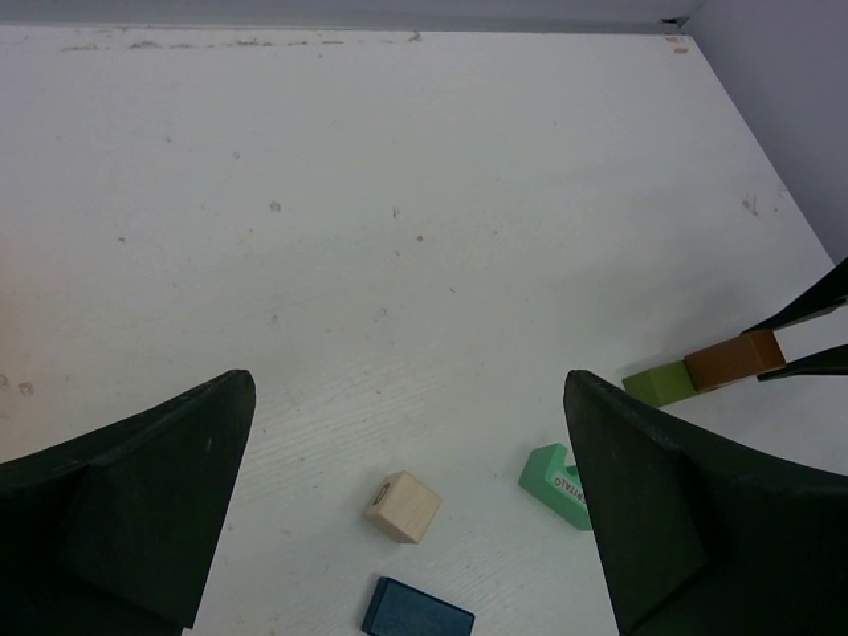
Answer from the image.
### Taking image rows numbered from the bottom, is the row of the tan cube at (402,509) minus the row of the brown cube at (749,354) negative or positive?
Negative

### Which is nearer to bumping into the top border of the picture: the tan cube at (402,509) or the brown cube at (749,354)?
The brown cube

### Sweeping a sheet leftward across the whole view, which ends up covered last: the tan cube at (402,509) or the brown cube at (749,354)?
The tan cube

